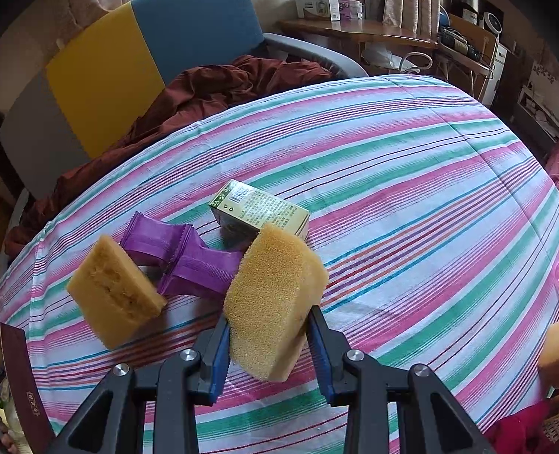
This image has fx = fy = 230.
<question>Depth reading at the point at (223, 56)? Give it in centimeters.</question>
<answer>~60.1 cm.</answer>
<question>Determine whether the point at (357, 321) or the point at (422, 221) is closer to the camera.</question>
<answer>The point at (357, 321).</answer>
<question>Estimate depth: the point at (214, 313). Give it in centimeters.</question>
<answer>~15.5 cm.</answer>
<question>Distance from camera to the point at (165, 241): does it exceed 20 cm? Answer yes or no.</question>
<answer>No.</answer>
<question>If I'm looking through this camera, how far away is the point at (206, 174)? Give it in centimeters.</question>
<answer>~23.2 cm.</answer>
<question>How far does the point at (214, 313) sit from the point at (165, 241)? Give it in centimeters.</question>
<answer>~7.0 cm.</answer>
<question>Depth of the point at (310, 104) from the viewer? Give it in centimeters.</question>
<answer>~28.2 cm.</answer>
